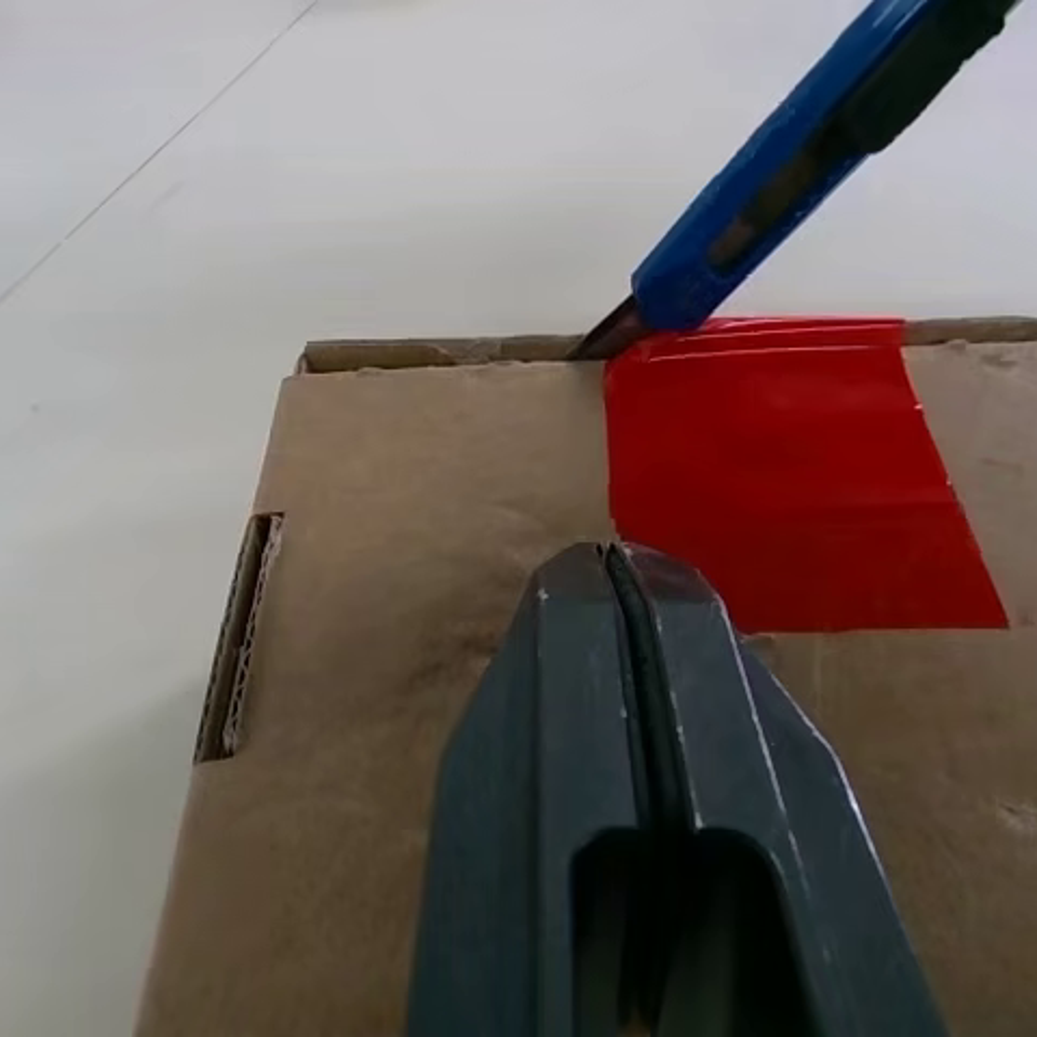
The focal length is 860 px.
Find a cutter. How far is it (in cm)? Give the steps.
Location: (789, 171)
Edges: (750, 139), (819, 204)
Span in pixels = √((819 - 750)² + (204 - 139)²) = 95 px
Actual span ≈ 1.3 cm
Distance = focal length × actual span / span in pixels = 860 × 1.3 / 95 = 11.8 cm
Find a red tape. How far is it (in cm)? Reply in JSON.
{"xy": [789, 482], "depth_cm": 11.7}
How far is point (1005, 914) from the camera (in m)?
0.081
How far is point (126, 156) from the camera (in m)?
0.273
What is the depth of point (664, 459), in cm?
11.9
